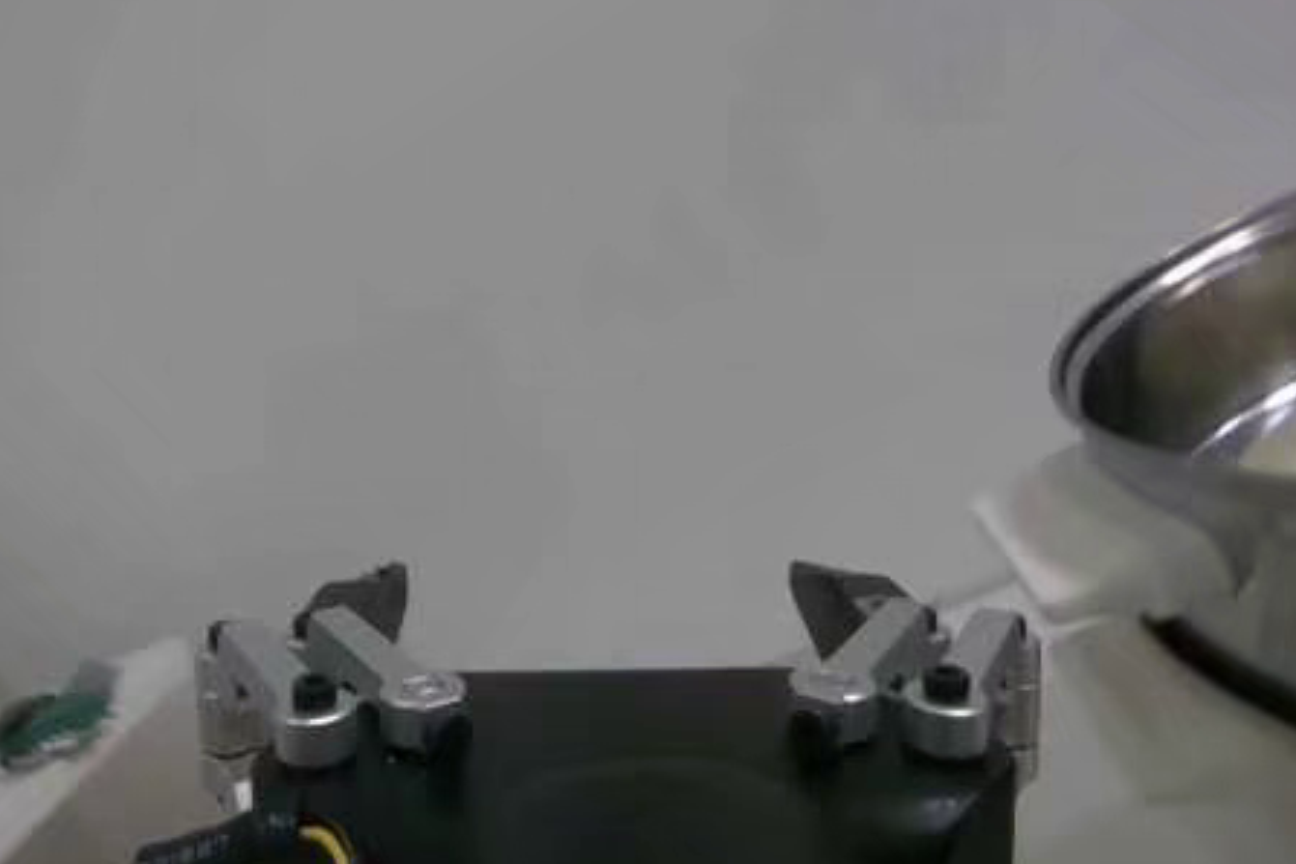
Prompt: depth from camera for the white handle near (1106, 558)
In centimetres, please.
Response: Roughly 25.3 centimetres

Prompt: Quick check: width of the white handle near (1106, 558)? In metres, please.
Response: Roughly 0.041 metres

